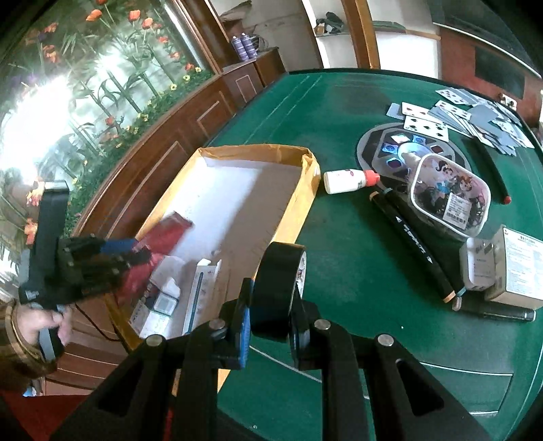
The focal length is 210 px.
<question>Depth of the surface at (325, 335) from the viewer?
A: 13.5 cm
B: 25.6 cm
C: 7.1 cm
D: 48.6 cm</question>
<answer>C</answer>
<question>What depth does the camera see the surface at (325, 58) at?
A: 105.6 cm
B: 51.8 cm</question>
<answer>A</answer>
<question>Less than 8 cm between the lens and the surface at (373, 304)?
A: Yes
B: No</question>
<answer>B</answer>
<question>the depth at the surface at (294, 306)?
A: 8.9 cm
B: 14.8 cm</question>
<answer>A</answer>
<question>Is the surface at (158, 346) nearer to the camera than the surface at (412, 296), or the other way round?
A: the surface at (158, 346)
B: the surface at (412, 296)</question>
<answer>A</answer>
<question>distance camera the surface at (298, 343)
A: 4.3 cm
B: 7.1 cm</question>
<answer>B</answer>
